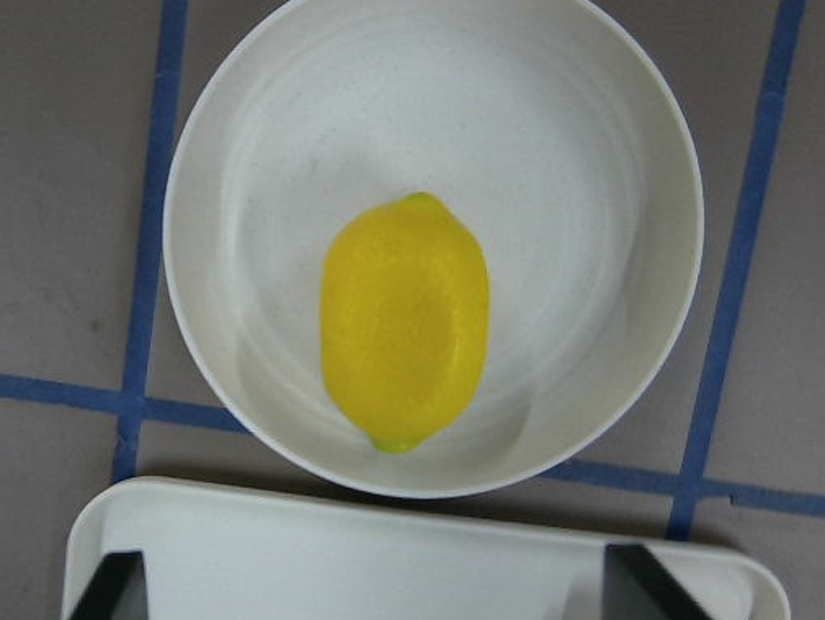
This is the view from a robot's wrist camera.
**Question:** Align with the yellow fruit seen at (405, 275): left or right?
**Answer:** right

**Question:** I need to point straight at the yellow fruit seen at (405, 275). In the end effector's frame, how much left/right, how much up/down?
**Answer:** right 1.8 centimetres and up 5.3 centimetres

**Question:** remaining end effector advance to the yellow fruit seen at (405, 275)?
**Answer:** 9.6 centimetres

